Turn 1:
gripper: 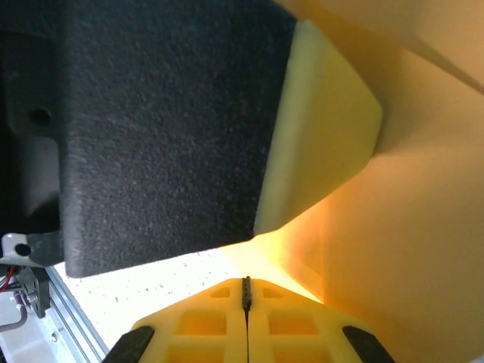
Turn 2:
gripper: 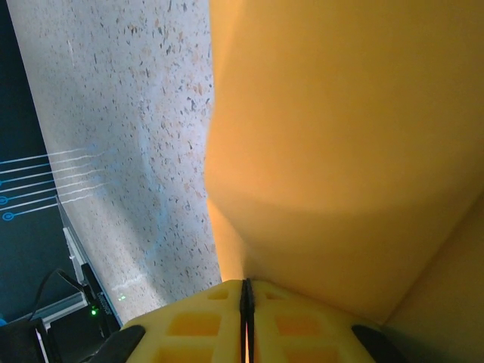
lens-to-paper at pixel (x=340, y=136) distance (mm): 59
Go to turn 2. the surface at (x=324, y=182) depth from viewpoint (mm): 65
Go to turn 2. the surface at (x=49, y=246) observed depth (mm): 643
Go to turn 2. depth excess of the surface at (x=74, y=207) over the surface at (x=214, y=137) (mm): 325
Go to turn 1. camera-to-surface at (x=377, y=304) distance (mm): 84
